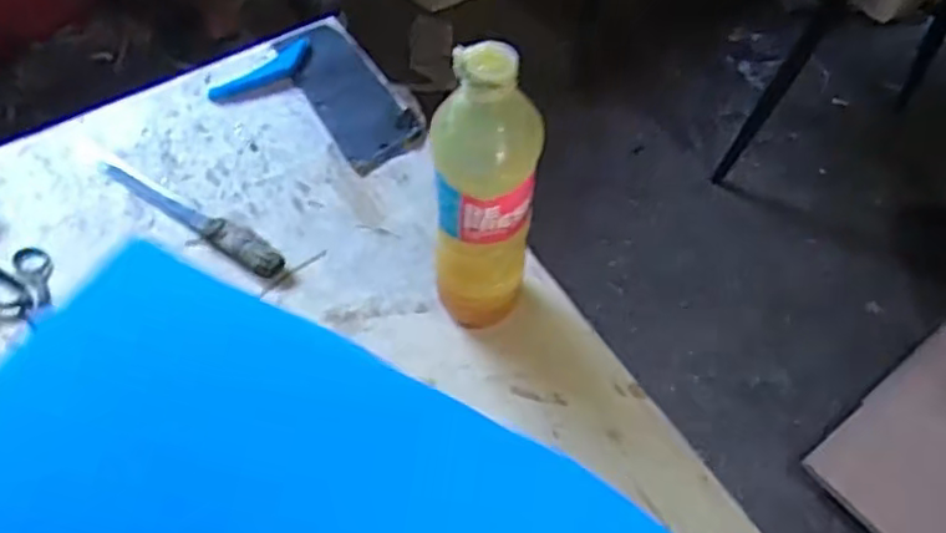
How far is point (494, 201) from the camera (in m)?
0.55
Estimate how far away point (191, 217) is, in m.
0.74
